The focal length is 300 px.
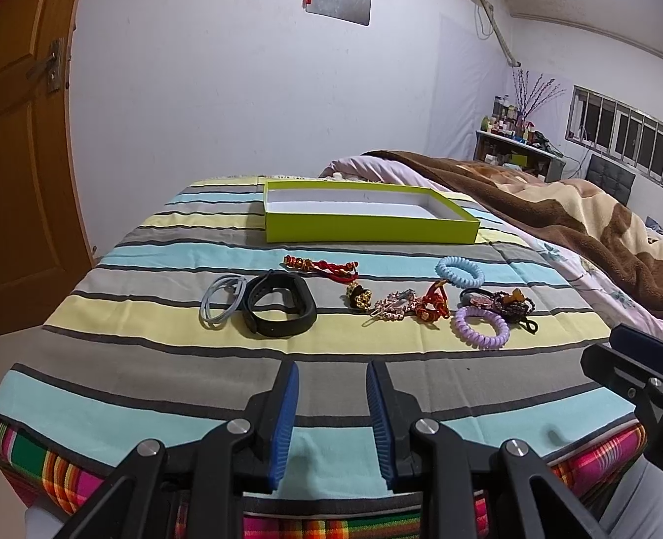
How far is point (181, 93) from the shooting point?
101.6 centimetres

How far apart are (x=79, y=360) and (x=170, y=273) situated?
12.6 centimetres

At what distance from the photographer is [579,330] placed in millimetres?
233

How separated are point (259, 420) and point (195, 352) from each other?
12.5cm

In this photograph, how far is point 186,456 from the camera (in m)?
0.065

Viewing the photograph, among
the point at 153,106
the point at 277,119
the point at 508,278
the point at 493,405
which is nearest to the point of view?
the point at 493,405

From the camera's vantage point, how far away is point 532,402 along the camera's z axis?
6.34 inches

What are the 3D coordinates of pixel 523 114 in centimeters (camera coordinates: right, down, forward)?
(172.2, -144.0, 208.9)

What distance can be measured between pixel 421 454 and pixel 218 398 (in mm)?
125

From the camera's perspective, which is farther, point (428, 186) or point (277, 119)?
point (277, 119)

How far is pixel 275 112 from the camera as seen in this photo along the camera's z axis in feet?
4.237

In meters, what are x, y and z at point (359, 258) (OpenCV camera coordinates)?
(0.029, -0.012, 0.317)

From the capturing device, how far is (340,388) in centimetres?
17.1

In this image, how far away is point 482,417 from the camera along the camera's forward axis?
0.154 m

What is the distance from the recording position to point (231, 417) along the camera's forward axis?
0.143 m

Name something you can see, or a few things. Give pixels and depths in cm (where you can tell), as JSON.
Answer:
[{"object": "red cord charm", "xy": [321, 266]}, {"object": "shallow lime-green box", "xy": [370, 233], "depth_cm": 34.5}, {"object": "purple spiral tie", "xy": [482, 327]}, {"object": "blue spiral tie", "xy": [460, 270]}, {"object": "beaded clip", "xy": [392, 307], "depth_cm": 24.7}, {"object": "black wristband", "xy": [281, 310], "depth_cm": 23.3}]

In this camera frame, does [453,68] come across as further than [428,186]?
Yes

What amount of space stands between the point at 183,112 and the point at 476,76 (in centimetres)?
214.9
